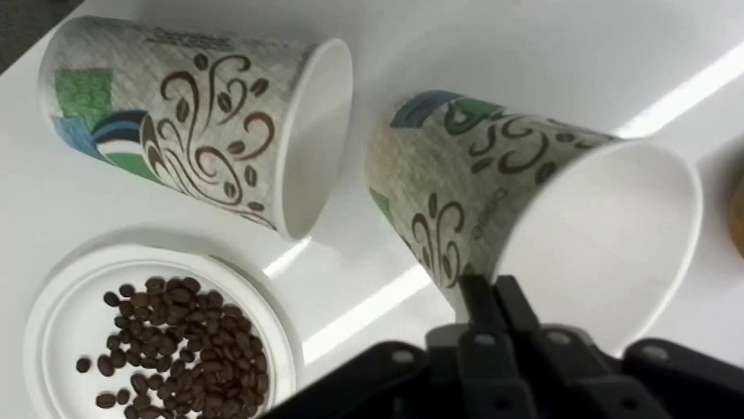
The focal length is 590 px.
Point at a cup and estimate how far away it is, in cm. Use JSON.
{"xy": [210, 111], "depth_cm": 21.2}
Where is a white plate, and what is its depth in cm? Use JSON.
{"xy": [71, 314], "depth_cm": 32.3}
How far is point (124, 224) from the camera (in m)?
0.31
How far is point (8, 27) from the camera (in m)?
1.16
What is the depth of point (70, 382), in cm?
33.3
